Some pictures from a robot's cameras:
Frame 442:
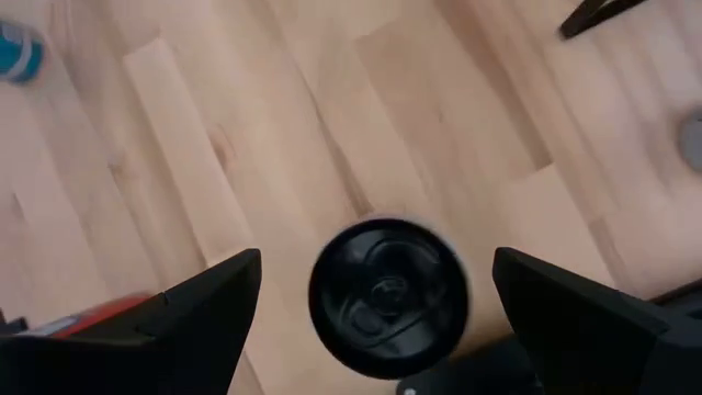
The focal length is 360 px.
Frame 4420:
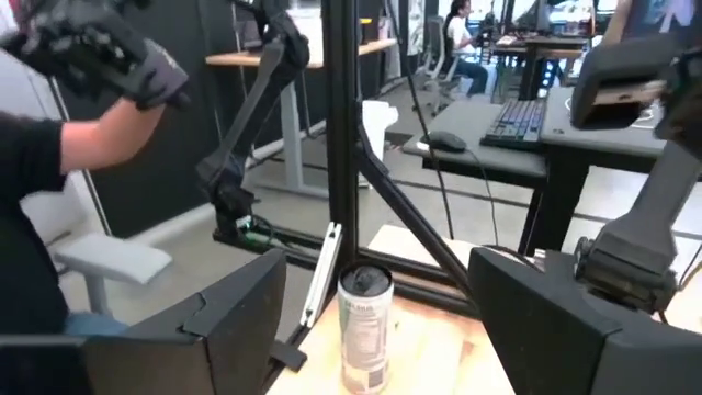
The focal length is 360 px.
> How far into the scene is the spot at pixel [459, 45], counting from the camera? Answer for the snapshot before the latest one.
about 271 mm
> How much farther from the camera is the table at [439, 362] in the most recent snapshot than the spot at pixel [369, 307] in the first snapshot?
177 mm
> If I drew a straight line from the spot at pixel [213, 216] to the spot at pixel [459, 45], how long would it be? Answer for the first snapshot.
about 237 mm
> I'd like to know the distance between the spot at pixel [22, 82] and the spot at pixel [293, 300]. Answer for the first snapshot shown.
about 309 mm
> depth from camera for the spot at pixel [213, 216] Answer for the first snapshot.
about 293 mm
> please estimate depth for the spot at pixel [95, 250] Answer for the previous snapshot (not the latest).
about 306 mm
